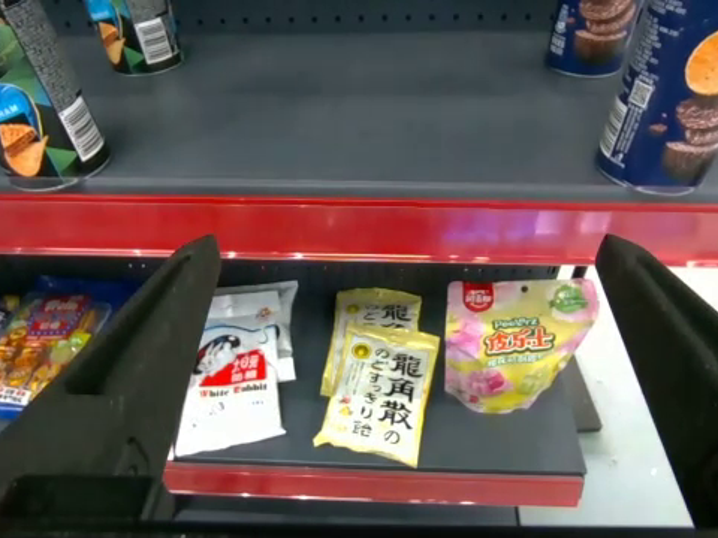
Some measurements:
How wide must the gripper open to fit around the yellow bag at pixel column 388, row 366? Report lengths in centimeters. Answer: 12.4 cm
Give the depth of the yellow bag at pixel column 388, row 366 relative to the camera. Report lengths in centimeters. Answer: 68.1 cm
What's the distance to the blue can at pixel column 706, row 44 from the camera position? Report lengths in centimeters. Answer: 24.1 cm
